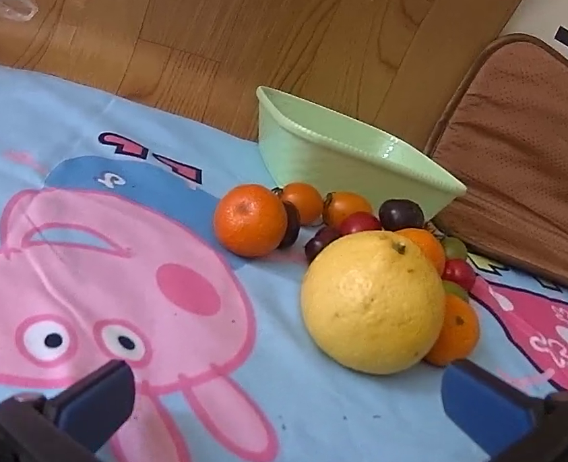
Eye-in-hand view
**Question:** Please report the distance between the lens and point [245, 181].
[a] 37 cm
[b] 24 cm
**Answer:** a

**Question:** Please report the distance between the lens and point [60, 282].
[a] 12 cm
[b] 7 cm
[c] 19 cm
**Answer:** c

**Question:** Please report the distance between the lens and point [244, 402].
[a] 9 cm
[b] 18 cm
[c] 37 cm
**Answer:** b

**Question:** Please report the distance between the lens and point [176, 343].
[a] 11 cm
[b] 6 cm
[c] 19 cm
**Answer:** c

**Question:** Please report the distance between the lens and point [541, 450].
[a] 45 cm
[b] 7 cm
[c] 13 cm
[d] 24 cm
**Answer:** b

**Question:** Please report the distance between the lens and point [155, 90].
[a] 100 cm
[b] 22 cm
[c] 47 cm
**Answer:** c

